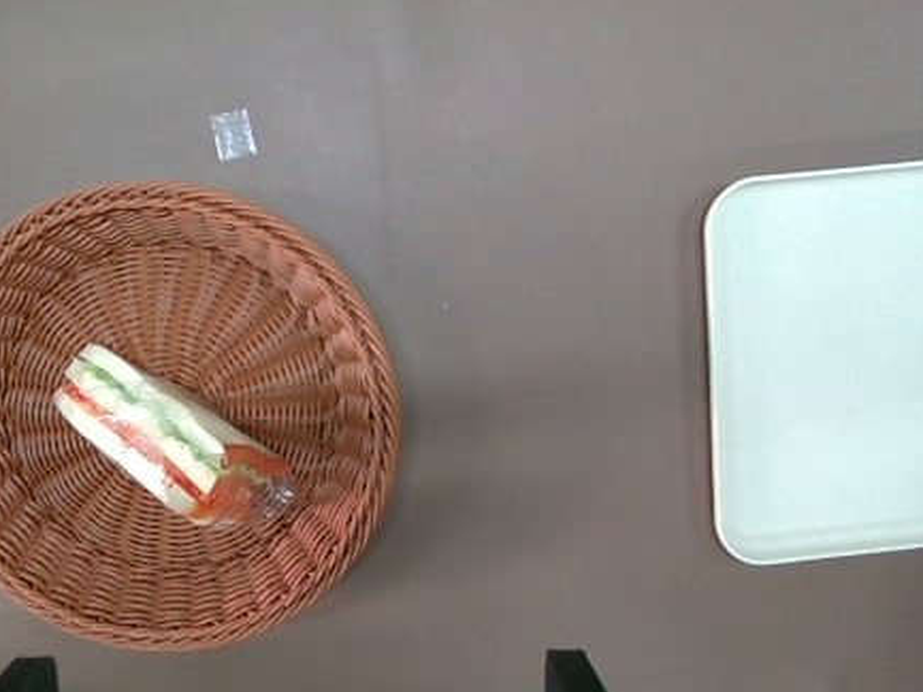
Cam-frame gripper up/down to face the round reddish-brown wicker basket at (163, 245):
Up.
L/R of the round reddish-brown wicker basket w.r.t. gripper:
Left.
the sandwich offset left or right of the fingertips:
Left 9.0 cm.
